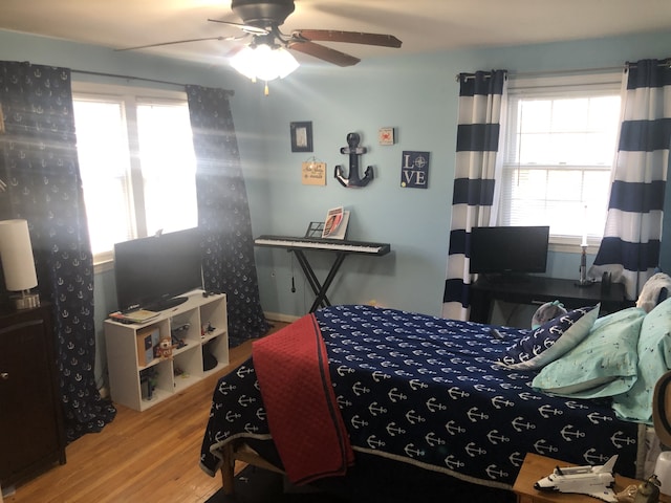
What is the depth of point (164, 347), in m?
3.633
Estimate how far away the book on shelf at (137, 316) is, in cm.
355.1
